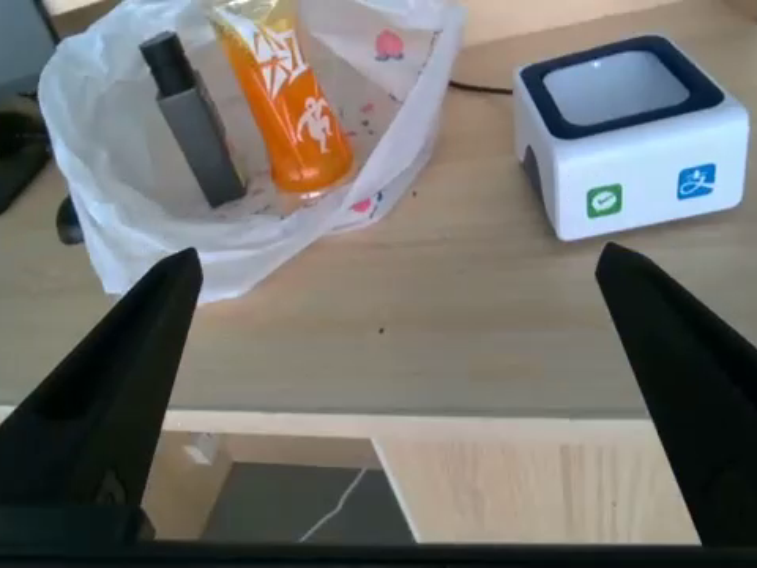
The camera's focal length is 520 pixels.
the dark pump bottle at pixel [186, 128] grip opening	3.7 cm
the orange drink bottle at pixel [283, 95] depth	35.5 cm
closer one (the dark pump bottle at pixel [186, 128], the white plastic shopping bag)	the white plastic shopping bag
